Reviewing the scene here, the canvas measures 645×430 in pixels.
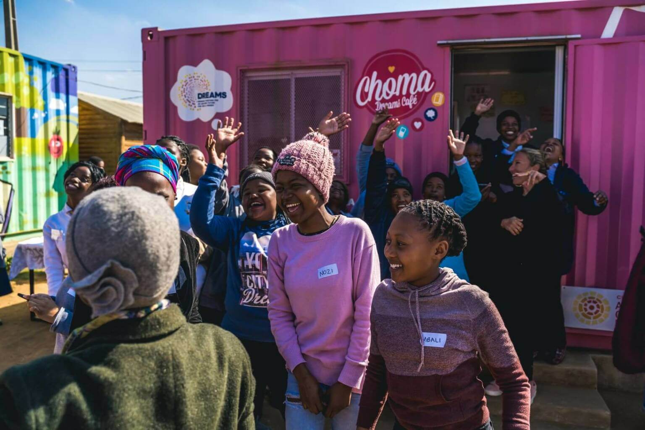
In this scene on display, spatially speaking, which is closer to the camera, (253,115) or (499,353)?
(499,353)

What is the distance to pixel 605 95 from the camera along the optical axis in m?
4.63

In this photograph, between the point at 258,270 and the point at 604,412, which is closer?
the point at 258,270

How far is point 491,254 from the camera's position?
13.5 ft

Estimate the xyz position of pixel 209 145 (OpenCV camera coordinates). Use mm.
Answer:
(-680, -415, 3113)

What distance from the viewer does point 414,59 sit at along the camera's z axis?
505cm

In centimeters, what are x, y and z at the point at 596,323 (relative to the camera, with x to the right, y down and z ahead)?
(247, 98, 466)

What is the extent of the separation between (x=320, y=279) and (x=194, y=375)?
1087 mm

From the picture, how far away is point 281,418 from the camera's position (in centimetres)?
412

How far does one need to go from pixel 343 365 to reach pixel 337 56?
3.77 meters

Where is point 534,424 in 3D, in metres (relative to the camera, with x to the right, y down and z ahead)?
(1.63, 1.61, 3.97)

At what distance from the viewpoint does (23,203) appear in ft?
33.9

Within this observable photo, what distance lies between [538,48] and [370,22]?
1632mm

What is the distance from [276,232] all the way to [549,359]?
10.4ft

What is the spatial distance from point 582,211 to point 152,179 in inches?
146

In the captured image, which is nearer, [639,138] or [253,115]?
[639,138]

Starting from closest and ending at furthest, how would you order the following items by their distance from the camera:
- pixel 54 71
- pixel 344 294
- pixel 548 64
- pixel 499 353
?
pixel 499 353 < pixel 344 294 < pixel 548 64 < pixel 54 71

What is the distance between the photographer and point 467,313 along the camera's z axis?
1875 millimetres

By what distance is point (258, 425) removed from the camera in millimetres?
2633

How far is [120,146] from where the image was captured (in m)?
15.1

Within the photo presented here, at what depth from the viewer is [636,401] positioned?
4422 millimetres

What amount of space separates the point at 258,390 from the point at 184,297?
927mm

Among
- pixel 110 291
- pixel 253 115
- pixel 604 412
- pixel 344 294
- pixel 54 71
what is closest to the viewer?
pixel 110 291
